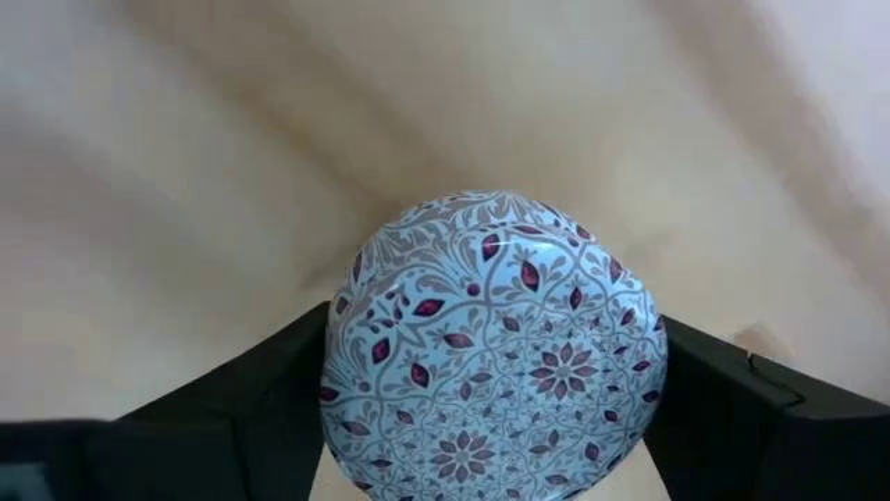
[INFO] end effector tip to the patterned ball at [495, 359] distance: 3 centimeters
